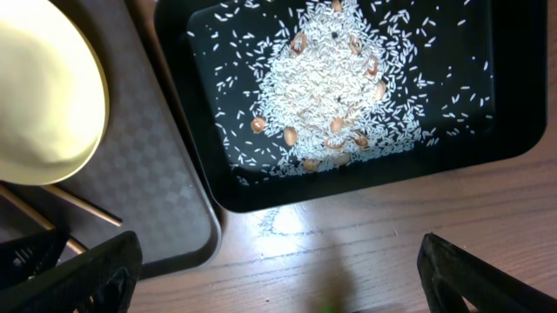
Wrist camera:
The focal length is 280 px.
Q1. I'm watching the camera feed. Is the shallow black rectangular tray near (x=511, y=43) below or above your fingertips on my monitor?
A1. above

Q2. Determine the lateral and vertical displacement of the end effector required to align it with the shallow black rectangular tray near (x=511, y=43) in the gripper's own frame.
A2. 18 cm to the right, then 6 cm up

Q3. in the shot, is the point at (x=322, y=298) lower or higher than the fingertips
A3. lower

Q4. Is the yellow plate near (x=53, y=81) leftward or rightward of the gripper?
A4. left

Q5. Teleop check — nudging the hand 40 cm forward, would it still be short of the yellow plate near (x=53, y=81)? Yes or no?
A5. no

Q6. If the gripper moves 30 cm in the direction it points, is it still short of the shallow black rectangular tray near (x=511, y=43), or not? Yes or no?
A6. no

